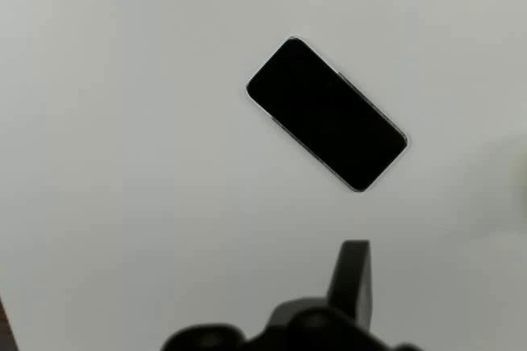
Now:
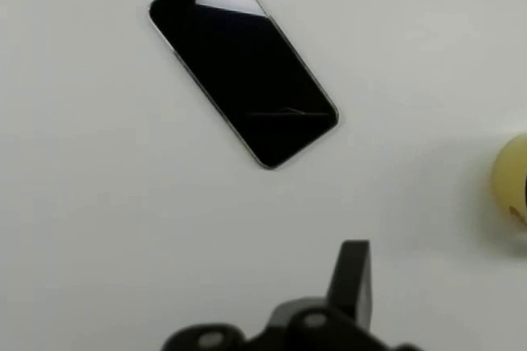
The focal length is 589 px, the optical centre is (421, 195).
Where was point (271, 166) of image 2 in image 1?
[360, 189]
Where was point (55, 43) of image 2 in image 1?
[185, 128]
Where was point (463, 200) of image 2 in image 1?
[518, 186]
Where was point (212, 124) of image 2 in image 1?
[310, 165]
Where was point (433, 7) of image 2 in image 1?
[468, 32]
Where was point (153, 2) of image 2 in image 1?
[249, 82]
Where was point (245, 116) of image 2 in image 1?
[334, 154]
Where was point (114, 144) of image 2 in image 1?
[242, 194]
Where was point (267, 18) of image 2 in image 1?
[340, 78]
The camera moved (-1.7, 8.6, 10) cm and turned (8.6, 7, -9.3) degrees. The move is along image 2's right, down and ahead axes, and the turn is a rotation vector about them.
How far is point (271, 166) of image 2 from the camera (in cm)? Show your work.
In image 1: (360, 189)
Lens distortion: small
Corrected for the turn = (360, 189) rotated by (-8.6, -7, 9.3) degrees = (280, 262)
Parallax in y = 262 - 166 = 96 px
Pixels from centre = 262 - 195 = 67 px
Depth = (focal length * move down - pixels from centre * move ahead) / parallax = (589 * 8.6 - 67 * 10) / 96 = (5065.4 - 670) / 96 = 4395.4 / 96 = 45.8 cm
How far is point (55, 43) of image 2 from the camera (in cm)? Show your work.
In image 1: (185, 128)
Lens distortion: small
Corrected for the turn = (185, 128) rotated by (-8.6, -7, 9.3) degrees = (108, 170)
Parallax in y = 170 - 43 = 127 px
Pixels from centre = 170 - 195 = -25 px
Depth = (focal length * move down - pixels from centre * move ahead) / parallax = (589 * 8.6 - (-25) * 10) / 127 = (5065.4 - (-250)) / 127 = 5315.4 / 127 = 41.9 cm
